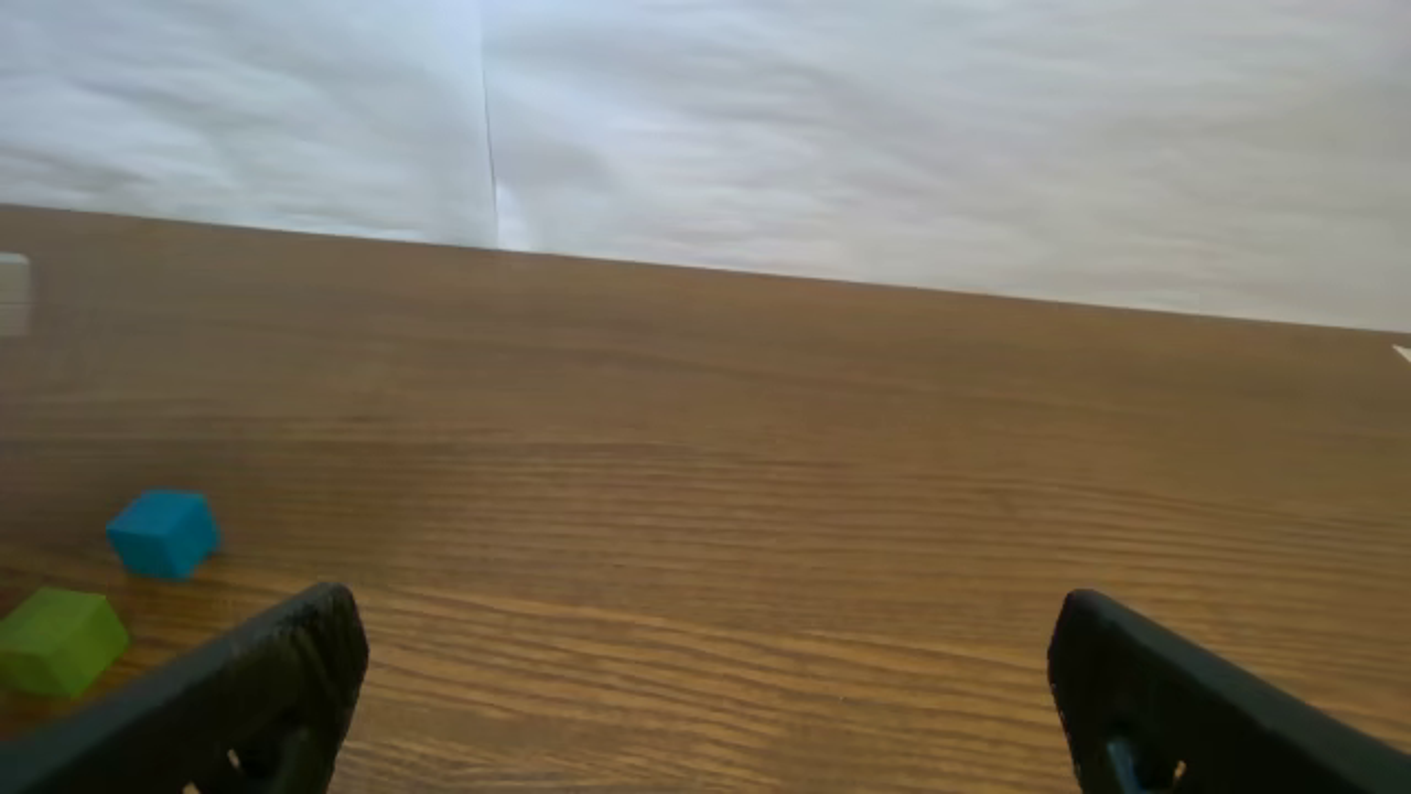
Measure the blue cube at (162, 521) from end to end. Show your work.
Physical size ≈ 3.8 cm
Endpoints: (162, 490), (162, 578)
Size in pixels = 578 - 490 = 88 px
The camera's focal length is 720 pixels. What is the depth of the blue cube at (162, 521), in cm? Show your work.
Depth = focal length · physical size / size in pixels = 720 · 3.8 / 88 = 31.1 cm
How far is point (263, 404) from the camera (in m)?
0.422
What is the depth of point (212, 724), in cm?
7.2
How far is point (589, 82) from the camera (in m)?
0.556
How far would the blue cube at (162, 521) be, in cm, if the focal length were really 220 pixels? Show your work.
Depth = focal length · physical size / size in pixels = 220 · 3.8 / 88 = 9.5 cm
